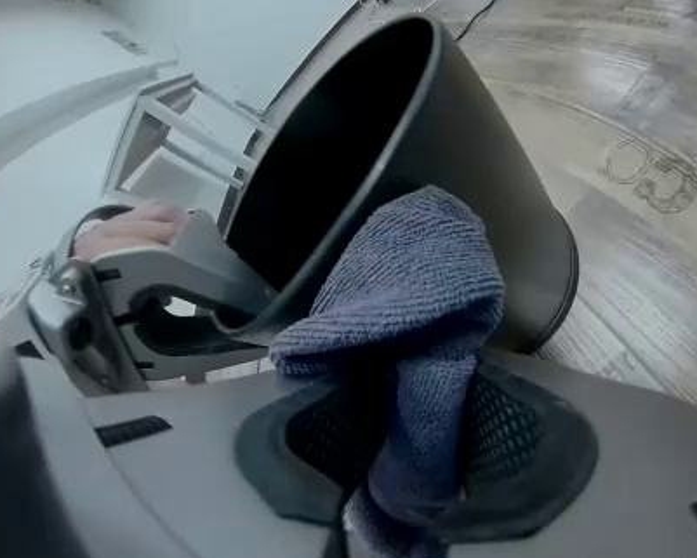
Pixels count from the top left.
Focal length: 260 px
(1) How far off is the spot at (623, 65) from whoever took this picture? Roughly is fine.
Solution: I'd estimate 15 cm.
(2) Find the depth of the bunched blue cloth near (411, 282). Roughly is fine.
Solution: Its depth is about 8 cm.
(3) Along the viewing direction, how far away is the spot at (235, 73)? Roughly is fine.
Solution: Its depth is about 262 cm.
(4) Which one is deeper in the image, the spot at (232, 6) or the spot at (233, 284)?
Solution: The spot at (232, 6) is the more distant one.
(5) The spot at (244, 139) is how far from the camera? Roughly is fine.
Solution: I'd say 275 cm.
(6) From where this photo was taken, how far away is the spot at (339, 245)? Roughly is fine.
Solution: Approximately 10 cm.
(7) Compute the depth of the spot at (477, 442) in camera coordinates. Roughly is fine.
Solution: 9 cm from the camera.
